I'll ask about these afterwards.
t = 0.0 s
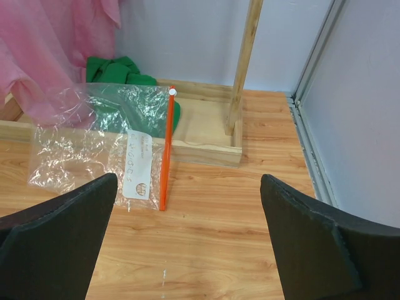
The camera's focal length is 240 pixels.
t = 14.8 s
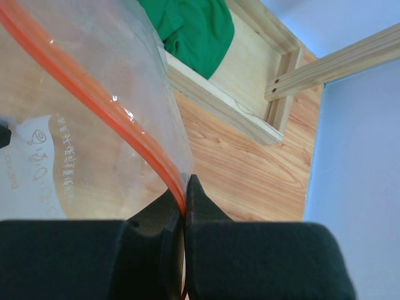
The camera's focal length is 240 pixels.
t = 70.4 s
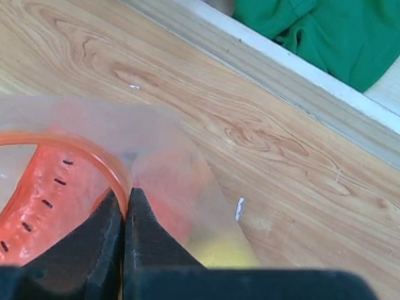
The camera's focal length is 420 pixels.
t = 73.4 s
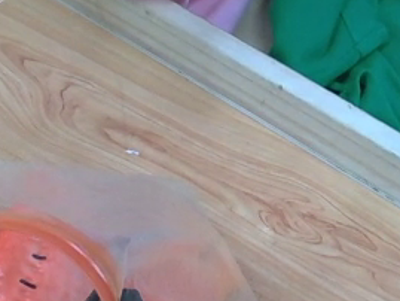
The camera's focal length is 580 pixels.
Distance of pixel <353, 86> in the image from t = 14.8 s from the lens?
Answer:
It's roughly 0.621 meters from the lens.
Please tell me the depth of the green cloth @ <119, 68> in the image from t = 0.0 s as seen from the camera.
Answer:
Close to 0.622 meters.
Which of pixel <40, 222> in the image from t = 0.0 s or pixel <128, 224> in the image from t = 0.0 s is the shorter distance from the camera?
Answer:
Pixel <40, 222> in the image from t = 0.0 s.
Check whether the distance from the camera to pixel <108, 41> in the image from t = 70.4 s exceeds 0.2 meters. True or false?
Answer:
True.
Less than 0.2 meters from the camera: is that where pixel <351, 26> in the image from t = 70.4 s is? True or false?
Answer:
False.
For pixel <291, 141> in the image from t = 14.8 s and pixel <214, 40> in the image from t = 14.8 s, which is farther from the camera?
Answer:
Pixel <291, 141> in the image from t = 14.8 s.
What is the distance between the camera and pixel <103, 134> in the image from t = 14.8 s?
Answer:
0.345 meters.
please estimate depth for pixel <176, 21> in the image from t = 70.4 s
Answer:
It's about 0.405 meters away.
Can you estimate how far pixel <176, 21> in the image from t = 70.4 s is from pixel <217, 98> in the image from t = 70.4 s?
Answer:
I'd say 0.087 meters.
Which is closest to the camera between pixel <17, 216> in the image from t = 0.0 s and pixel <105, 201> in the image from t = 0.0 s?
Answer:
Should be pixel <17, 216> in the image from t = 0.0 s.
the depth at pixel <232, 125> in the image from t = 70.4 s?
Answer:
The depth is 0.411 meters.
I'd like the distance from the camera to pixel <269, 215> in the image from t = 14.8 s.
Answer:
The camera is 0.480 meters from pixel <269, 215> in the image from t = 14.8 s.
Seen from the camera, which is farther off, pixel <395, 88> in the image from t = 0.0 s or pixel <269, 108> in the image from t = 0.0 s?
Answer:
That would be pixel <269, 108> in the image from t = 0.0 s.
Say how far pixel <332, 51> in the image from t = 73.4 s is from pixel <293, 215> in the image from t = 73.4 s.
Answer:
Roughly 0.113 meters in a straight line.
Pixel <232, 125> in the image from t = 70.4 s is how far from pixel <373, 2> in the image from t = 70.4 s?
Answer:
They're about 0.202 meters apart.
